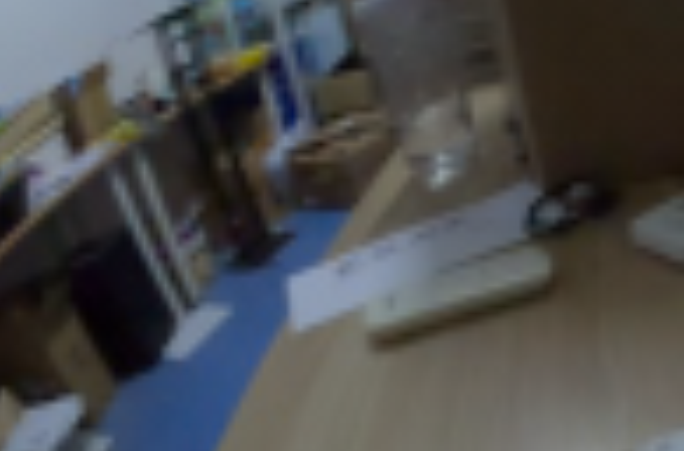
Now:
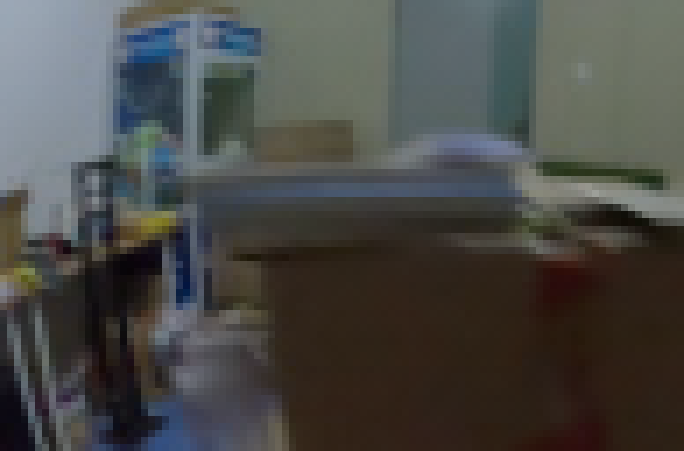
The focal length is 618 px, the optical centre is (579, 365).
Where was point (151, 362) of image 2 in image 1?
[268, 185]
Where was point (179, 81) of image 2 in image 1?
out of view
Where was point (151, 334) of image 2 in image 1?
[264, 158]
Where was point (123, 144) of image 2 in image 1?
[197, 1]
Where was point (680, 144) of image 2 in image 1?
out of view
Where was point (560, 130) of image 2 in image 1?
out of view
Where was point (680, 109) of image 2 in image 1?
out of view
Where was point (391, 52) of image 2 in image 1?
out of view
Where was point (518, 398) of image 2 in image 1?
out of view
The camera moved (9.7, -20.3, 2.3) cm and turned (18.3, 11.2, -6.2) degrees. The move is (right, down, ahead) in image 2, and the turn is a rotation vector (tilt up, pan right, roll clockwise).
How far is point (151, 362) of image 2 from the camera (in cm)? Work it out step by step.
Match in image 1: (268, 185)
Lens distortion: too large to triangulate
Depth ≈ 233.7 cm
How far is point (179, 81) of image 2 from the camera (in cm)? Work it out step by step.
Match in image 1: out of view, so can't triangulate
Depth ≈ 244.2 cm
